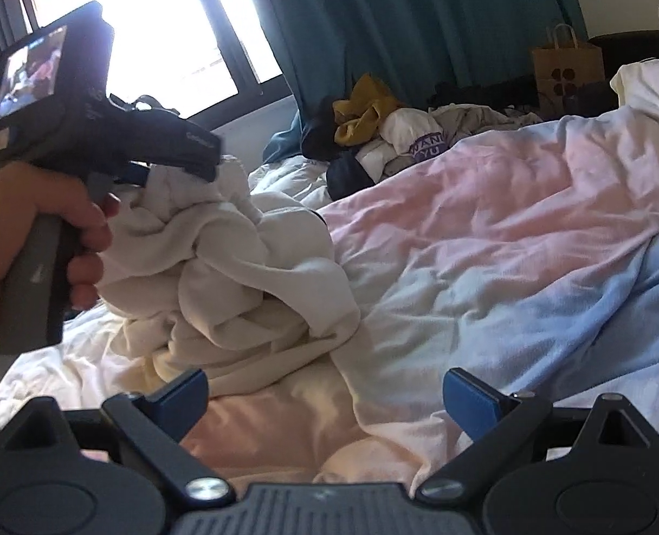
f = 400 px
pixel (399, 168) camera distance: 1.062 metres
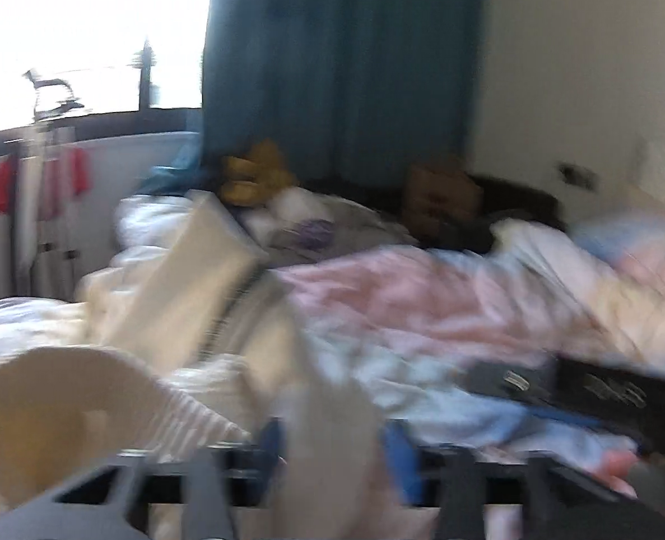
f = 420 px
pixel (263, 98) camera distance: 1.485 metres
